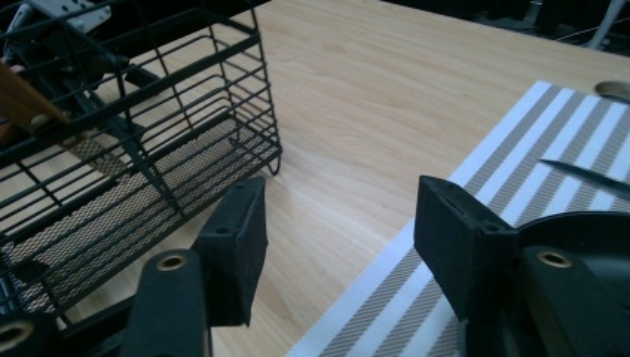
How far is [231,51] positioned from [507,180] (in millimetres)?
235

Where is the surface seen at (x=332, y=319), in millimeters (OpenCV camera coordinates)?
(11, 87, 200)

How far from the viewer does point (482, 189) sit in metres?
0.261

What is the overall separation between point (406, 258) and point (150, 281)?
0.632 feet

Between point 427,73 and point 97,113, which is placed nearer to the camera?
point 97,113

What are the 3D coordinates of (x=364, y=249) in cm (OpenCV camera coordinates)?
(3.7, 5.0, 23.3)

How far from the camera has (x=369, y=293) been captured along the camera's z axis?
0.210 metres

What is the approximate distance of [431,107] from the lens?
1.119 feet

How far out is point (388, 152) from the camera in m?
0.299

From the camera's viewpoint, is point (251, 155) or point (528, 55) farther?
point (528, 55)

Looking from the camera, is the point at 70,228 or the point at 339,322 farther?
the point at 70,228

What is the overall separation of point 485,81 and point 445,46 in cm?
9.2

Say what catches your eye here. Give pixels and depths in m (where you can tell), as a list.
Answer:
- striped mat (513, 140): 0.297 m
- basket (134, 149)

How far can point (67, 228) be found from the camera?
256 millimetres

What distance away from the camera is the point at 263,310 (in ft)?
0.684

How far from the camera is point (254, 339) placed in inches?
7.75

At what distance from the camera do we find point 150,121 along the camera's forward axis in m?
0.366

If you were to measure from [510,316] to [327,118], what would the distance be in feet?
0.952
